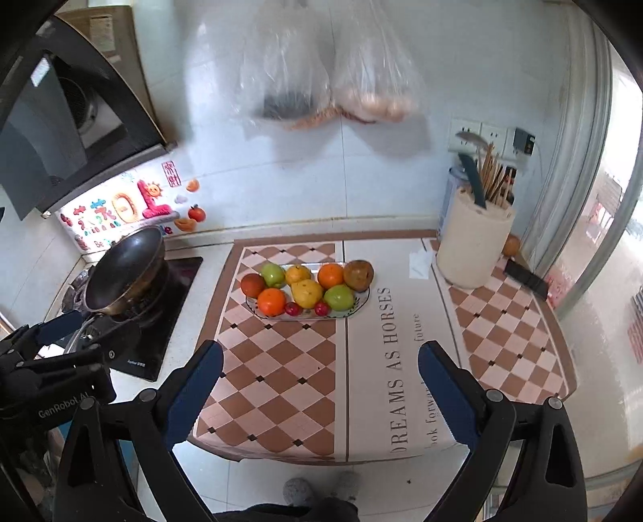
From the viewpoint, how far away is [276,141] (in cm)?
52.4

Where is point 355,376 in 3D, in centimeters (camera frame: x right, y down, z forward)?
(6.5, 19.2, 42.9)

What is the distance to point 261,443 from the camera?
0.352 metres

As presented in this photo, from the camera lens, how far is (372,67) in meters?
0.318

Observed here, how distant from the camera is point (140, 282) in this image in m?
0.456

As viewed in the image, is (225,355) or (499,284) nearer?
(225,355)

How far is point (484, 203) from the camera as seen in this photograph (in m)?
0.410

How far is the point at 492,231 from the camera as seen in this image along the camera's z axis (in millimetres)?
406

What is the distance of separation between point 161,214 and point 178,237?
102 millimetres

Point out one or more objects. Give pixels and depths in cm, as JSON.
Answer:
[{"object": "brown pear", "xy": [359, 275], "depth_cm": 49.5}, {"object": "lemon", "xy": [308, 293], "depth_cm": 49.6}, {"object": "orange", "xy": [271, 302], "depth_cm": 50.1}, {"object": "plate", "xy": [362, 303], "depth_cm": 50.5}, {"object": "green apple", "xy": [340, 297], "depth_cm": 49.6}]

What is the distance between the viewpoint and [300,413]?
1.279 ft

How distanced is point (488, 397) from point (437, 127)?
60.5 centimetres

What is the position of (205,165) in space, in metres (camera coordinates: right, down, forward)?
(-0.300, -0.282, 0.560)

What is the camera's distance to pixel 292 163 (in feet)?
1.865

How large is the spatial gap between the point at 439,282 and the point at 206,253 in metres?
0.671

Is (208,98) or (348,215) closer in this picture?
(208,98)

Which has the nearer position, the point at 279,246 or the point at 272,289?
the point at 272,289

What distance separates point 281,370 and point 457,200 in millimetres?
497
